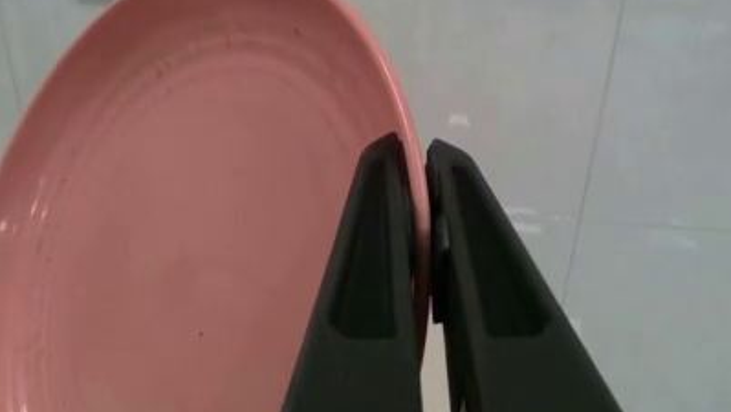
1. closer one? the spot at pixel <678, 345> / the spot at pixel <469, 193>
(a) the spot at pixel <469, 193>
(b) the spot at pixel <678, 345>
a
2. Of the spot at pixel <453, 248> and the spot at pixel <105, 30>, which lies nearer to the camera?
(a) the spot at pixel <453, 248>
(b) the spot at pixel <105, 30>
a
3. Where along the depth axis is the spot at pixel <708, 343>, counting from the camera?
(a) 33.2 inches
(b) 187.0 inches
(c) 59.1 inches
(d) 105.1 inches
a
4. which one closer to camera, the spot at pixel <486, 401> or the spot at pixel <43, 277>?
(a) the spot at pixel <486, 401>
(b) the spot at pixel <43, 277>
a
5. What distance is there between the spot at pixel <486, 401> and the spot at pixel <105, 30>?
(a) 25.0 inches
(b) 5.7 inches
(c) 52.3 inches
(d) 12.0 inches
b
